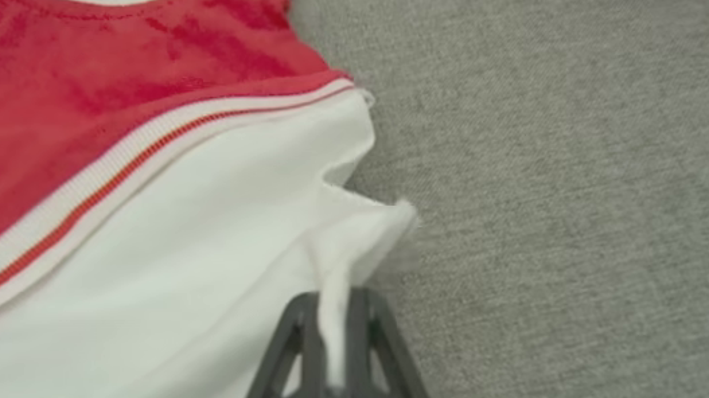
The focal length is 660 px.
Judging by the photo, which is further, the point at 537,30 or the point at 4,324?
the point at 537,30

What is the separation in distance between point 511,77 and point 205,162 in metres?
0.086

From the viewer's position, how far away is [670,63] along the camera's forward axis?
0.181 metres

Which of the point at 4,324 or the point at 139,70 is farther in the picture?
the point at 139,70

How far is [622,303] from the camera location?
139mm

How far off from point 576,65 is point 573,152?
0.032m

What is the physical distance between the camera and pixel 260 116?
5.89 inches

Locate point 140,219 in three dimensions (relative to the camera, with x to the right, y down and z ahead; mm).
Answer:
(-46, 5, 140)

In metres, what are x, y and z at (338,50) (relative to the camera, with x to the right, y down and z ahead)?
(-0.005, -0.042, 0.195)

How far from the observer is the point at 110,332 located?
0.418ft

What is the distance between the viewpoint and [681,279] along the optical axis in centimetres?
14.1

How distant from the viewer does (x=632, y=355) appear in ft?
0.433

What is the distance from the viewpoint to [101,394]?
4.63 inches

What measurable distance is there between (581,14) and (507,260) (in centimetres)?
8.8

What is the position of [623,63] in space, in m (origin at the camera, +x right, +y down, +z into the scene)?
(0.070, -0.035, 0.182)

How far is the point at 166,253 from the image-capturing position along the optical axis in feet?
0.454

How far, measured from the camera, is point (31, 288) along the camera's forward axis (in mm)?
135

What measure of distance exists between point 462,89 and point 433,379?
0.270 feet

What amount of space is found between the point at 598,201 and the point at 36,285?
125 mm

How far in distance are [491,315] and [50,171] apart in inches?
4.11
